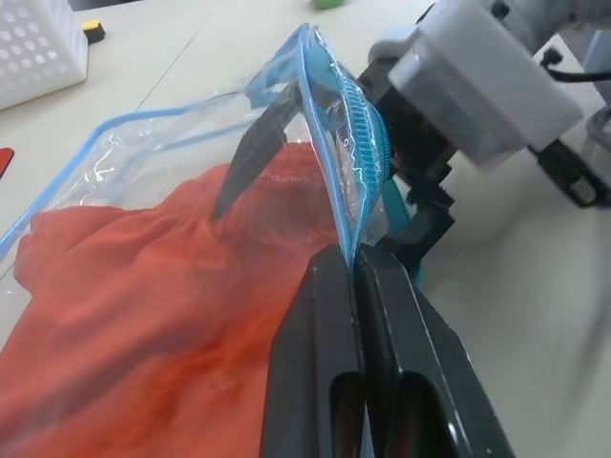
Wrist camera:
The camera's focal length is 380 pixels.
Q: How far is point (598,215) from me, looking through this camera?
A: About 201 millimeters.
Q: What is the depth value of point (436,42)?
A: About 110 millimeters.
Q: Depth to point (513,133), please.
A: About 115 millimeters.
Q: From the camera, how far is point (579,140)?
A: About 239 millimeters.
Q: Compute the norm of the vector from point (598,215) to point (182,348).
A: About 222 millimeters.
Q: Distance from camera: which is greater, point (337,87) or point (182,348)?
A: Point (182,348).
